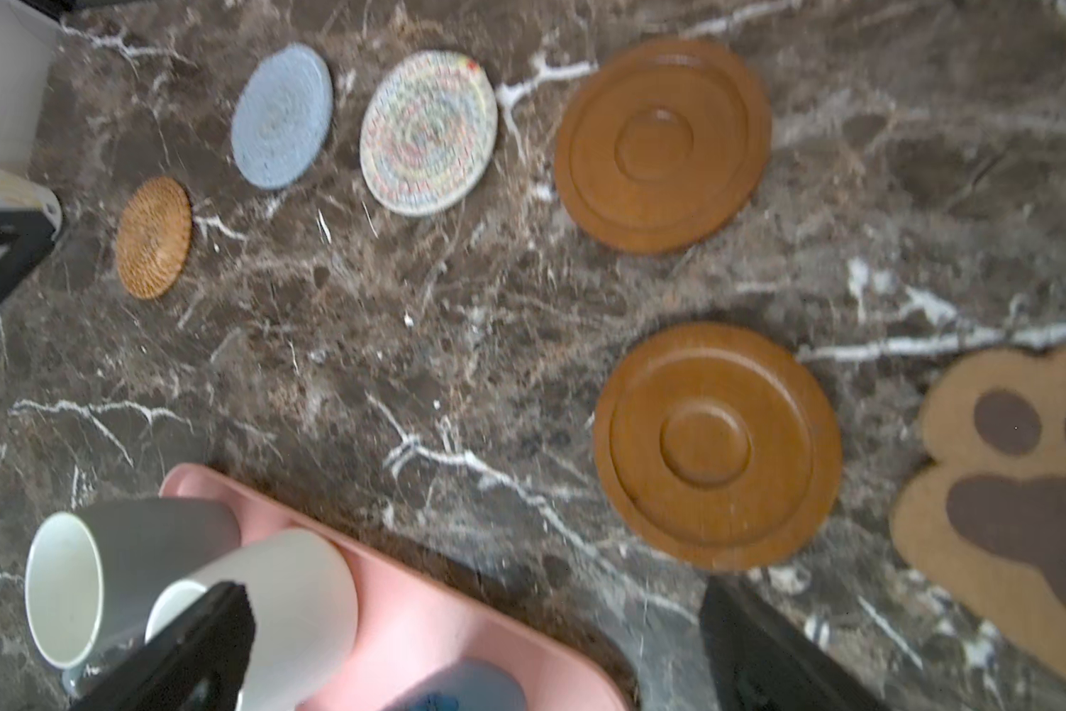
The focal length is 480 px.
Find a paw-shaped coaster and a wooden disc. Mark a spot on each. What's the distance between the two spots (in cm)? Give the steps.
Paw-shaped coaster: at (1028, 519), depth ≈ 18.6 cm
Wooden disc: at (715, 421), depth ≈ 23.4 cm
Gap across the image ≈ 10.3 cm
Depth gap = 23.4 - 18.6 = 4.8 cm
Total distance = sqrt(gap across the image^2 + depth gap^2) = sqrt(10.3^2 + 4.8^2) = 11.4 cm
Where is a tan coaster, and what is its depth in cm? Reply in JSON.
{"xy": [158, 214], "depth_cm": 43.9}
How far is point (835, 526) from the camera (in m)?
0.217
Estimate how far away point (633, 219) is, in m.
0.256
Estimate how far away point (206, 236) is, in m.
0.416
